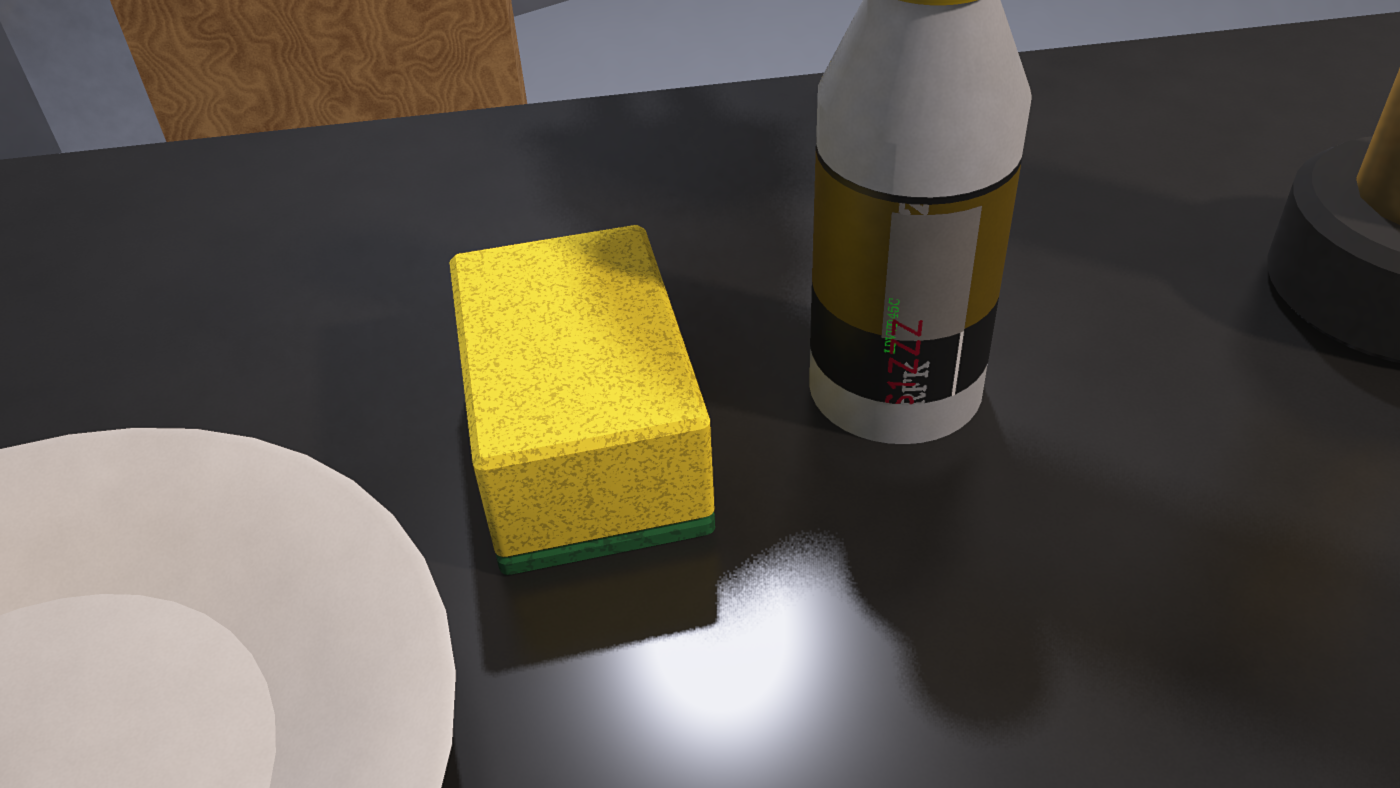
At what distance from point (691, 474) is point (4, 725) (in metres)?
0.164

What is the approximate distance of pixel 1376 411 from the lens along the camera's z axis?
1.055 feet

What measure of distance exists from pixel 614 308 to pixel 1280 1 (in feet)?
8.443

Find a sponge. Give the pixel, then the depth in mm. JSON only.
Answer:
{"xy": [580, 400], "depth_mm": 278}

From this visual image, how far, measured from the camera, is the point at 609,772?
0.251m

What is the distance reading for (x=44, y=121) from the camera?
2131 mm

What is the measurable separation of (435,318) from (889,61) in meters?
0.176

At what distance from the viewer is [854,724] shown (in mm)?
257

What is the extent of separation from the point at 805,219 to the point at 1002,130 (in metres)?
0.144

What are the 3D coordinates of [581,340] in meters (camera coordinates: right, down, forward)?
(-0.030, -0.013, 0.295)

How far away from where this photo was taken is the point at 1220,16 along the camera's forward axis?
238.5 cm

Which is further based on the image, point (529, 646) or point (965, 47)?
point (529, 646)

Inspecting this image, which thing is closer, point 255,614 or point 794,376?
point 255,614

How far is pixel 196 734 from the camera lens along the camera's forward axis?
0.258 m

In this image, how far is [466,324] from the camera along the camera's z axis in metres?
0.301

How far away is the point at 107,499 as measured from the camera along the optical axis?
0.298 m

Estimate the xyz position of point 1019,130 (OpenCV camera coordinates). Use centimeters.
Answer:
(7.3, -6.0, 26.6)

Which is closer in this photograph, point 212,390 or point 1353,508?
point 1353,508
